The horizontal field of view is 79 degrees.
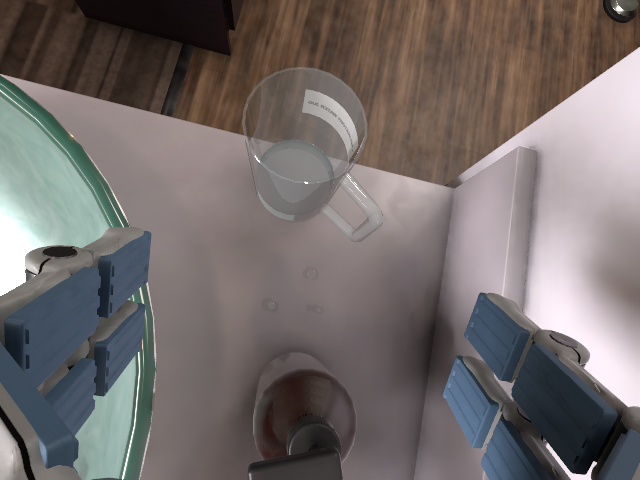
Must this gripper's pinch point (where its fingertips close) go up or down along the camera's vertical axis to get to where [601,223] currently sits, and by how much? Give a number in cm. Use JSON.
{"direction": "up", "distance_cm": 4.1}

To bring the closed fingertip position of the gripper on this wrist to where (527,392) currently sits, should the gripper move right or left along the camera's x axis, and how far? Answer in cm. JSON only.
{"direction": "right", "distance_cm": 6.4}

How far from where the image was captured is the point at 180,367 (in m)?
0.364

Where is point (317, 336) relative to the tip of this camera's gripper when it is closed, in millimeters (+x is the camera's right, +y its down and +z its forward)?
(1, 67, 240)

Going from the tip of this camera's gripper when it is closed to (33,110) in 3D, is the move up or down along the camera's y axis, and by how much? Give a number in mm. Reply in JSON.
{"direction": "up", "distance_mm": 113}

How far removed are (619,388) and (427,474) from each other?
0.670 feet

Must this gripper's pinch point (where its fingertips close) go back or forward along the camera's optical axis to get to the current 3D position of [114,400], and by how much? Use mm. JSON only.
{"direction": "forward", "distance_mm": 132}

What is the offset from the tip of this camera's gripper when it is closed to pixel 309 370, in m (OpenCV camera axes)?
(-0.003, 0.060, 0.121)

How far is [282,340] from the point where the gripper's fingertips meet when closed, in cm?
24.7

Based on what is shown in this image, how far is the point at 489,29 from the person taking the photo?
1.520 meters

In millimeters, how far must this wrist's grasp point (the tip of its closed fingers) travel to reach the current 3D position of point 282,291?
247

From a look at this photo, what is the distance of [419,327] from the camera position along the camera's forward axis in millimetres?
401

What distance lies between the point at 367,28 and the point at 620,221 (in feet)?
4.753

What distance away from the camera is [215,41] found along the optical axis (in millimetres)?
1292

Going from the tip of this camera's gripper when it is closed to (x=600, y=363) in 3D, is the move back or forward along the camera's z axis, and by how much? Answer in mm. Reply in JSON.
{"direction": "forward", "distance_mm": 75}

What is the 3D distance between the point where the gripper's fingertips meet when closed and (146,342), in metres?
0.135

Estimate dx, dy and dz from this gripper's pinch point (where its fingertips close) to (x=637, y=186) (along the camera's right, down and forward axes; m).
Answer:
(0.189, -0.061, 0.078)

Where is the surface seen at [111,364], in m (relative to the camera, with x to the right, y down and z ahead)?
(-0.064, 0.038, 0.119)

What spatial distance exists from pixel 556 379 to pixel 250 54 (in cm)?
147.5

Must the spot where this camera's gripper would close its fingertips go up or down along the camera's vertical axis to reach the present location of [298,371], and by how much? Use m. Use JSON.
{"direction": "down", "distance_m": 0.061}
